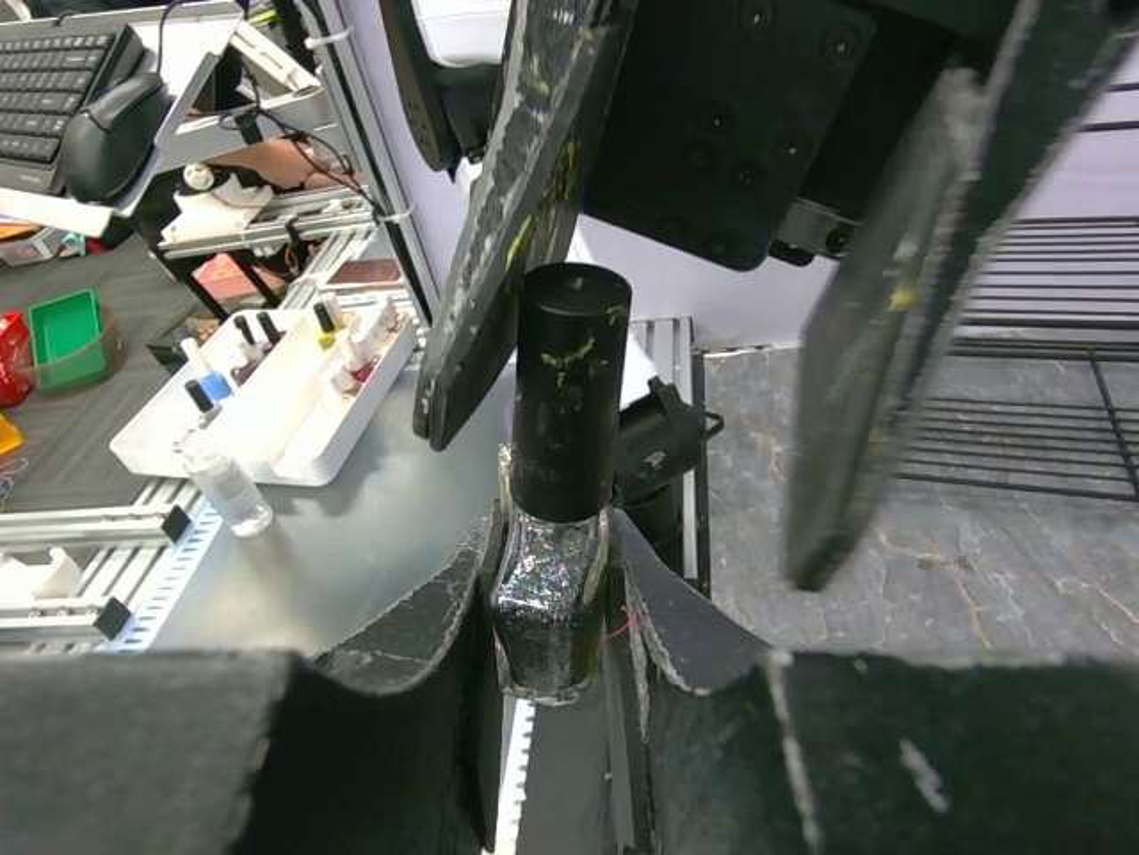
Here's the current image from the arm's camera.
- Can the hand, opened 3 centimetres, get around the black cap at (575, 303)?
[A] No
[B] Yes
- [B]
- The black cap at (575, 303): how long? I need it in centimeters. Roughly is fine.
- 4 centimetres
- If I'm looking through this camera, how far away is the white tray at (282, 426)?
[A] 73 centimetres
[B] 108 centimetres
- [A]
- depth from camera for the black cap at (575, 303)
[A] 9 centimetres
[B] 16 centimetres
- [A]
- How far from the camera would you say the bottle at (216, 472) is?
[A] 145 centimetres
[B] 63 centimetres
[C] 95 centimetres
[D] 221 centimetres
- [B]
